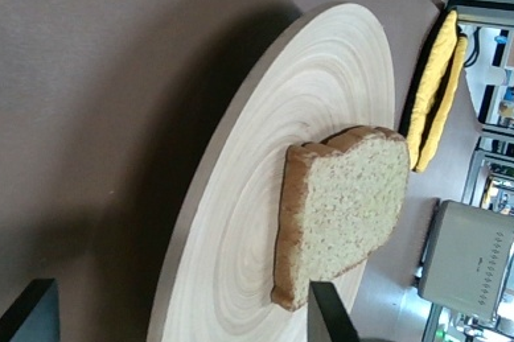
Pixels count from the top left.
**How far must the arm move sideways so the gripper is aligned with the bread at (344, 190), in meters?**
0.103 meters right

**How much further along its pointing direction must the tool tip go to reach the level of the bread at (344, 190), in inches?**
roughly 7.9 inches

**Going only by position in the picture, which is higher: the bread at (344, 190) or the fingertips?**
the bread at (344, 190)

